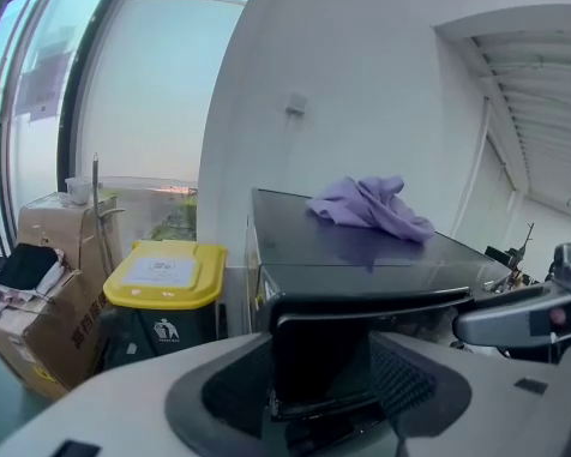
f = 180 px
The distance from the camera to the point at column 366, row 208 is twenty-eight centimetres.
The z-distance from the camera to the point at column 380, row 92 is eighty-two centimetres.
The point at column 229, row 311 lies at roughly eighty-six centimetres from the camera.
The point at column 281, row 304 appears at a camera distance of nine centimetres.
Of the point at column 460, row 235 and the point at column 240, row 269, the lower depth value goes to the point at column 240, row 269.
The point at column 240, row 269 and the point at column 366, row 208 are sixty-one centimetres apart.
